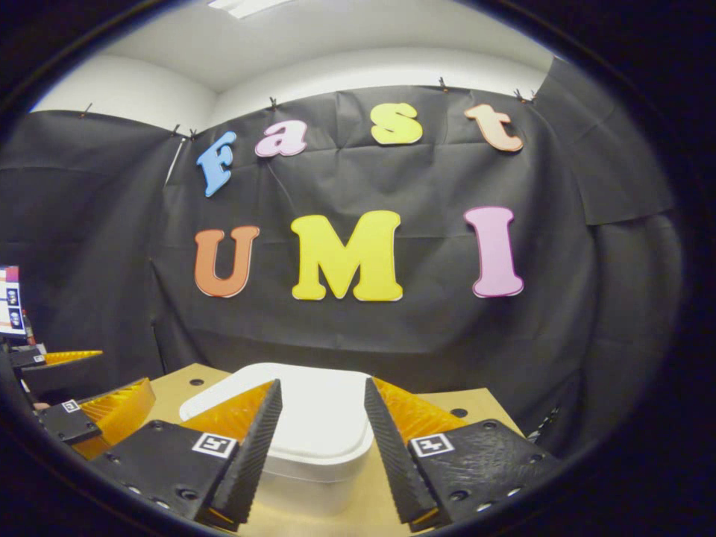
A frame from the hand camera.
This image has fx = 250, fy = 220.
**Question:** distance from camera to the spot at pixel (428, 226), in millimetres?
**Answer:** 678 millimetres

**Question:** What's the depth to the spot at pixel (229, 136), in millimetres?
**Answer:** 842 millimetres

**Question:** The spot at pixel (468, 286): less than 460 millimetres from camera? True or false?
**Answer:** False

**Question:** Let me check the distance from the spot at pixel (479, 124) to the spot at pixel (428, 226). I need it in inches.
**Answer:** 20.4 inches

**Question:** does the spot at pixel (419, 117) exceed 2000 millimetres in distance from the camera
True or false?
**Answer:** False

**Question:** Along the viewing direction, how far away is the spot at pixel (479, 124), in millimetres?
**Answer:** 619 millimetres

